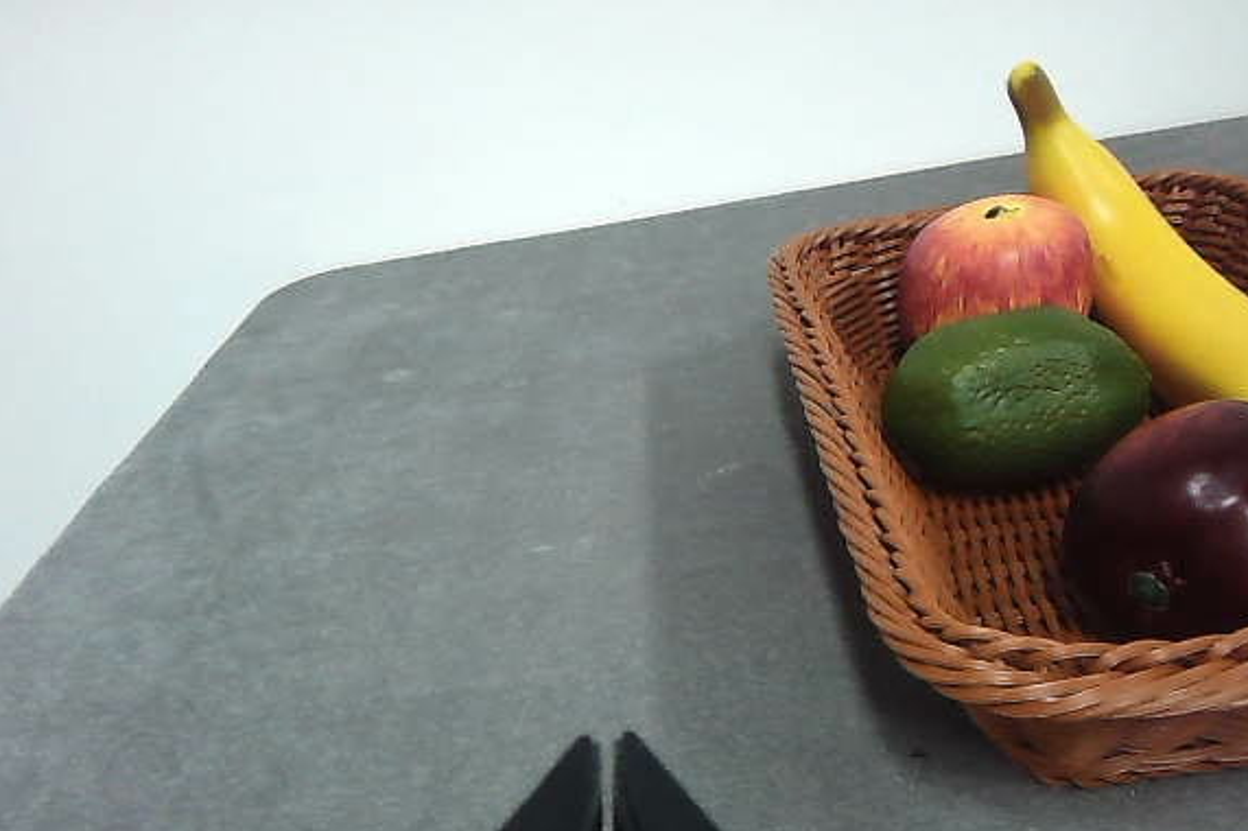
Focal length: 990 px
Would the green fruit make it through a 71 mm-wide passage? Yes or no?
Answer:
Yes
Tell me the distance from the camera to the wicker basket. No need to be exact.
Answer:
Approx. 193 mm
